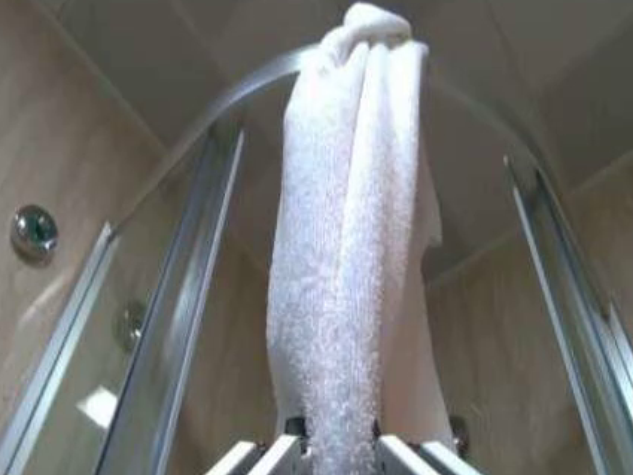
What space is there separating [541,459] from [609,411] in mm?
505

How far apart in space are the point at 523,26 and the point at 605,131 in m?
0.34

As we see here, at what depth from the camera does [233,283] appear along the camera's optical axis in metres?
1.49

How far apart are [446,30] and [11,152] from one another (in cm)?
103.3

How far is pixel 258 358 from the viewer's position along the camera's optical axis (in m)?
1.45

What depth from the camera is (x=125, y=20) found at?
1.27m

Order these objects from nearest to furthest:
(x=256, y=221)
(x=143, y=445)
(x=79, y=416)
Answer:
(x=143, y=445)
(x=79, y=416)
(x=256, y=221)

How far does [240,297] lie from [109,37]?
652mm

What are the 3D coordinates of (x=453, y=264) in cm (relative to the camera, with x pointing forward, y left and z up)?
(156.1, -43.4, -6.4)

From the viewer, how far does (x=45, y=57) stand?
1223 mm

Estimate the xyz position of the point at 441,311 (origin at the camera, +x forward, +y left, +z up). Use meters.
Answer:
(1.527, -0.389, -0.175)

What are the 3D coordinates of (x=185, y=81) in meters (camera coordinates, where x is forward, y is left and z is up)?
(1.335, 0.358, 0.319)

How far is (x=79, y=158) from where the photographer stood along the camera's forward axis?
1.20 m

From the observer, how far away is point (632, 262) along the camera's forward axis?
1.22 metres

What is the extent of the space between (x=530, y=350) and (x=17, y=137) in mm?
1292

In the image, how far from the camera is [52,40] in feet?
4.13

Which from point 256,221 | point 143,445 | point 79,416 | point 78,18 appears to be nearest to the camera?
point 143,445

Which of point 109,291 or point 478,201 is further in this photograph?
point 478,201

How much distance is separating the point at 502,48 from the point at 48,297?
114.7 centimetres

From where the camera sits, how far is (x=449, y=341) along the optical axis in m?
1.45

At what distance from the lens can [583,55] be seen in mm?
1250

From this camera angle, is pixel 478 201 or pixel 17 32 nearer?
pixel 17 32

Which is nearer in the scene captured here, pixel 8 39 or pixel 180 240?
pixel 180 240
